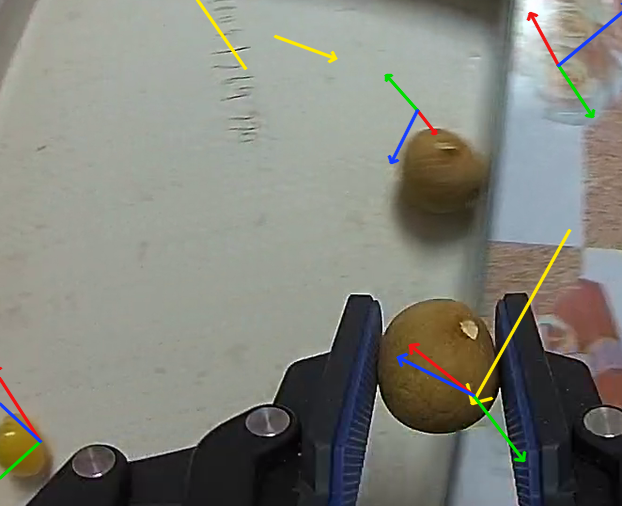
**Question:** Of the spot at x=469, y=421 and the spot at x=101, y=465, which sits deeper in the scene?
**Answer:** The spot at x=469, y=421

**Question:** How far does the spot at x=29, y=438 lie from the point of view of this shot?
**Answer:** 18.9 cm

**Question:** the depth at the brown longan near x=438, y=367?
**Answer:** 10.4 cm

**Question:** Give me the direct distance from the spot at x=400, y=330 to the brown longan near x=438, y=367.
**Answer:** 1.2 cm

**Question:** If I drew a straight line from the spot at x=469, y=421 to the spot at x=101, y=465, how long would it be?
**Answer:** 6.9 cm

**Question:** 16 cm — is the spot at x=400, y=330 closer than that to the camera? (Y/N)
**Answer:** Y

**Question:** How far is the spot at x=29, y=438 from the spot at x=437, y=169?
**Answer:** 17.6 cm

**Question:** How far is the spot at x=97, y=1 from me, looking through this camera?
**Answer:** 22.3 cm

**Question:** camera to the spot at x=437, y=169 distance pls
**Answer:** 17.8 cm

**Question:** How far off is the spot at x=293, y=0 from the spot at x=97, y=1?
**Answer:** 8.9 cm

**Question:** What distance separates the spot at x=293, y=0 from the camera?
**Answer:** 21.3 cm

